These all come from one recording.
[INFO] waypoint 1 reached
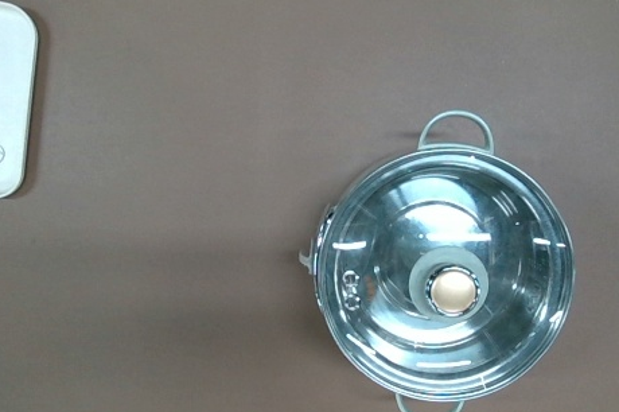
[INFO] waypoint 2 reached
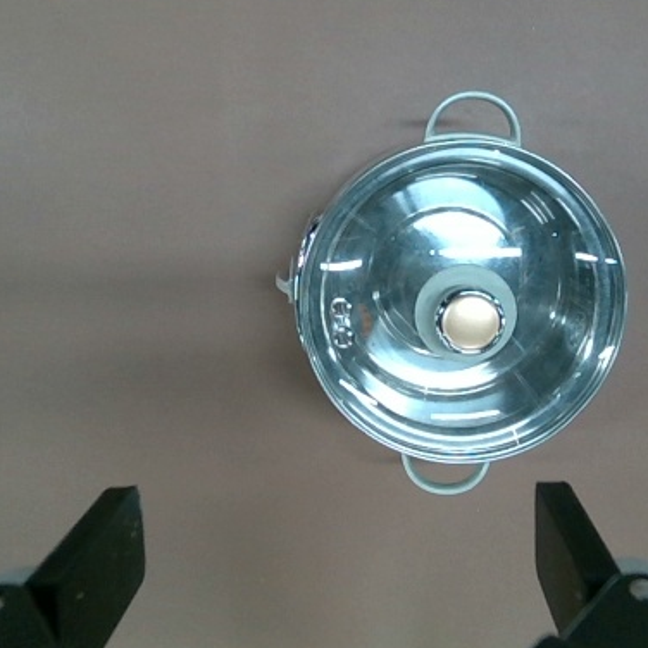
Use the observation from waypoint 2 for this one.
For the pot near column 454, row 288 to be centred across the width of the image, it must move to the left.
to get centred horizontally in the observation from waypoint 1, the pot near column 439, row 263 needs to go left.
